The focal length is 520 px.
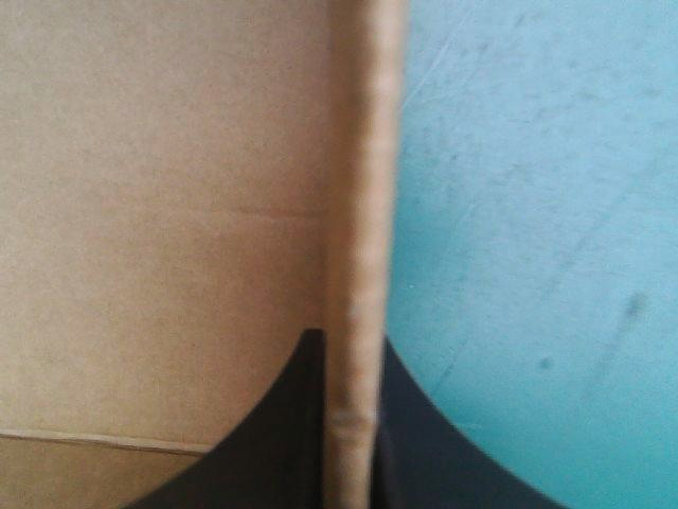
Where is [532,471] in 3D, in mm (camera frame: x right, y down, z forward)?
(76, 95, 208)

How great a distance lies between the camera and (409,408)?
8.5 cm

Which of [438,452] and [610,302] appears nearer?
[438,452]

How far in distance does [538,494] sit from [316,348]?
0.172 ft

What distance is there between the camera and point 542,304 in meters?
0.192

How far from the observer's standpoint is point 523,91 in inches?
6.83

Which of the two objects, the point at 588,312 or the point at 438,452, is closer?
the point at 438,452

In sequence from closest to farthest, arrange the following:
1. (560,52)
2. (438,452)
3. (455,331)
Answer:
(438,452), (560,52), (455,331)

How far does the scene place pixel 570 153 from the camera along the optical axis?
17.8cm

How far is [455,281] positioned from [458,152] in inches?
1.86

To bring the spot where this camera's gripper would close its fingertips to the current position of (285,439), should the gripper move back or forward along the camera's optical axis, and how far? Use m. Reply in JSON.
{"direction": "back", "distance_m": 0.047}

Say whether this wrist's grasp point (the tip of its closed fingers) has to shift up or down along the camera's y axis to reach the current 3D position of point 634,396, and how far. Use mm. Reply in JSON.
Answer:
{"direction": "down", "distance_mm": 30}

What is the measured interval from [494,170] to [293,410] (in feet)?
0.411

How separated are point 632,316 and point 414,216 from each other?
0.087 m

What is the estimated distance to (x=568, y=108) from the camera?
0.571 feet

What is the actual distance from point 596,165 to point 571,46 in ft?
0.133

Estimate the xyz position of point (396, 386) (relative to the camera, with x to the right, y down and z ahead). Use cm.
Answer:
(1.0, 2.7, 9.2)

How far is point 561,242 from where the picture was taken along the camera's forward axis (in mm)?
186

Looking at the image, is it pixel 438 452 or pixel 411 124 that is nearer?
pixel 438 452

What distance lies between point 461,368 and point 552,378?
0.034 metres

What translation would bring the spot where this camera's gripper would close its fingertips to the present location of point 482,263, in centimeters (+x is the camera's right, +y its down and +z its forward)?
(5.1, -2.0, 6.8)

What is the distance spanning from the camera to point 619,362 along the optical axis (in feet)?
0.643

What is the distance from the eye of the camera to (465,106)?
17.6 cm

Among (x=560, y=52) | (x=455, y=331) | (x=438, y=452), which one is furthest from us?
(x=455, y=331)

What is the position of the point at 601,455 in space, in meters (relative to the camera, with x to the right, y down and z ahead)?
(0.102, 0.087, 0.204)

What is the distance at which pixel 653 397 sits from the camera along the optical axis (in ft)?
0.651

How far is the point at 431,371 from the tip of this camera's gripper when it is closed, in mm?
89
